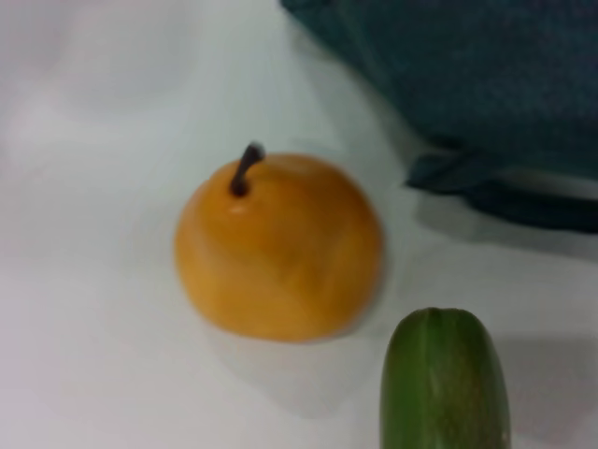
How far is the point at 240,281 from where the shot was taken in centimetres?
19.7

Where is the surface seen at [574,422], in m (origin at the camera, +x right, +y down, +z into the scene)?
(0.112, 0.082, 0.238)

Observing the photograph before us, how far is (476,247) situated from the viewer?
0.856ft

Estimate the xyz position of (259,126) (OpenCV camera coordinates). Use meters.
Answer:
(-0.022, -0.048, 0.274)

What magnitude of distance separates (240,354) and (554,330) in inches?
5.34

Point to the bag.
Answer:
(485, 83)

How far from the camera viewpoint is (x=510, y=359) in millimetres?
245

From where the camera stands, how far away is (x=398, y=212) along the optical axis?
0.264m

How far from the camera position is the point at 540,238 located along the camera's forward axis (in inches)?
10.30

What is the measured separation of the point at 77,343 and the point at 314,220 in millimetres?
117

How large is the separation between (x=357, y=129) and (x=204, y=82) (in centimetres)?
7.9

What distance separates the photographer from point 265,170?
0.190m

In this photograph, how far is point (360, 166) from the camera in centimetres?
27.1

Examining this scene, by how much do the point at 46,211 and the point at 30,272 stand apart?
1.09 inches

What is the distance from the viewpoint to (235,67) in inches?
11.17

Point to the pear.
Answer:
[279,248]

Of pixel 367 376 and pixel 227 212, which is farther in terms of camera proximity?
pixel 367 376

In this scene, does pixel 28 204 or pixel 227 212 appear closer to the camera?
pixel 227 212
